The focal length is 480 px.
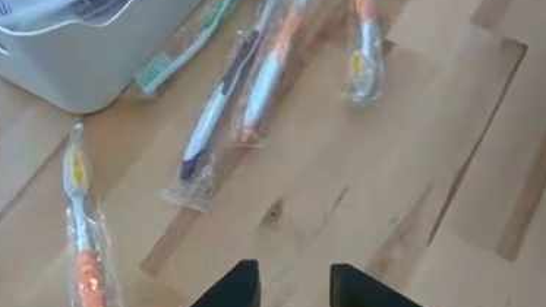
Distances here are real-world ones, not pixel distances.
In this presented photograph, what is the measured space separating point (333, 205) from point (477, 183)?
8.7cm

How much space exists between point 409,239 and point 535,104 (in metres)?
0.13

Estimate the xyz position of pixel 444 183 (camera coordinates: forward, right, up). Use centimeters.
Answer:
(28.4, 10.1, -1.8)

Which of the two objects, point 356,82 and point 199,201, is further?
point 356,82

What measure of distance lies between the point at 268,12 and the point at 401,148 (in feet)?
0.45

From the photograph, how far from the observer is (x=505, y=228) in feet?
0.88

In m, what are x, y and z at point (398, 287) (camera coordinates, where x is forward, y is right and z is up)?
(0.251, 0.067, -0.072)

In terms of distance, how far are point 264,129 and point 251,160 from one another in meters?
0.02

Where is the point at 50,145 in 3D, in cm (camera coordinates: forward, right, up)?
(29.7, -14.2, 0.5)

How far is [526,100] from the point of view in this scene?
0.31 meters

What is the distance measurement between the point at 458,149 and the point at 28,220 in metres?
0.26

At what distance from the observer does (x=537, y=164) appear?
0.951 feet

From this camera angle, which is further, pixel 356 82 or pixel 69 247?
pixel 356 82

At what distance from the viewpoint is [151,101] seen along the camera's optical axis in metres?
0.31

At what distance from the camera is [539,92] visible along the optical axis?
31.7 centimetres

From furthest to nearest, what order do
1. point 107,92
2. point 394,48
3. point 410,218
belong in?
1. point 394,48
2. point 107,92
3. point 410,218

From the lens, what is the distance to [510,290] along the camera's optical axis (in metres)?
0.25

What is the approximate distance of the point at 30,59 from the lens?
0.843ft

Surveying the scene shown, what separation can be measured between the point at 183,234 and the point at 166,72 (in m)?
0.11

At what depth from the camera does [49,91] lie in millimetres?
288

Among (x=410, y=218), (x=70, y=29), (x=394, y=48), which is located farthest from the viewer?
(x=394, y=48)

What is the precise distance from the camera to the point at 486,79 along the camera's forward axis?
32.2 cm

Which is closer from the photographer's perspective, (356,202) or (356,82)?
(356,202)
